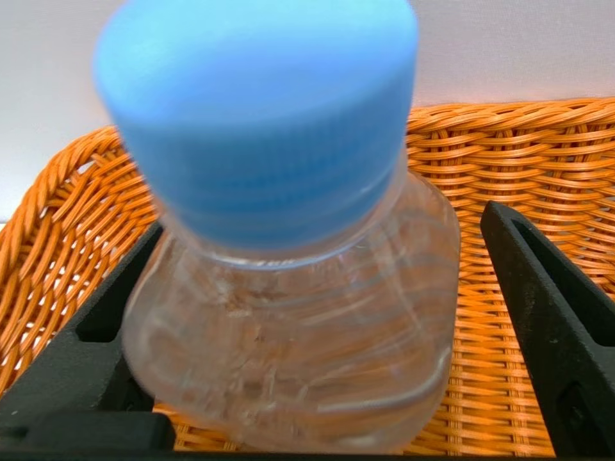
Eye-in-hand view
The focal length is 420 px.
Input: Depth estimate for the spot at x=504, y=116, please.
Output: Approx. 16.7 centimeters
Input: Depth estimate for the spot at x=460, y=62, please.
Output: Approx. 16.4 centimeters
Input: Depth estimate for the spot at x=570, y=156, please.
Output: Approx. 16.9 centimeters
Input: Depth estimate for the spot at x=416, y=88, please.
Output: Approx. 17.6 centimeters
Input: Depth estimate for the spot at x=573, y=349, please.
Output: Approx. 7.9 centimeters
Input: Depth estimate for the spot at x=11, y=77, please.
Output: Approx. 19.4 centimeters
